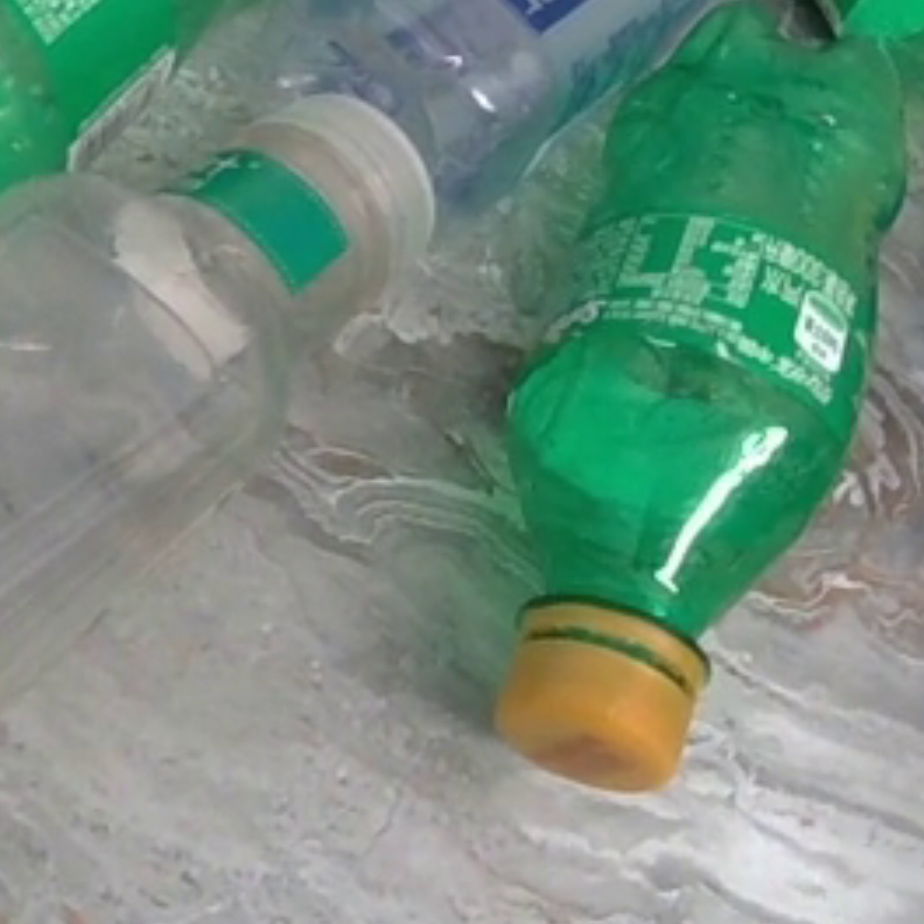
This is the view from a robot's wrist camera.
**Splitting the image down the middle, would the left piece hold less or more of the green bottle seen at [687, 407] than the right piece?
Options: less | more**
less

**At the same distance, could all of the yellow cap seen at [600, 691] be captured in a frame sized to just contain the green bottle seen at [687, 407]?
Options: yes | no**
yes

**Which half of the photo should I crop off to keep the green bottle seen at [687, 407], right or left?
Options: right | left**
left

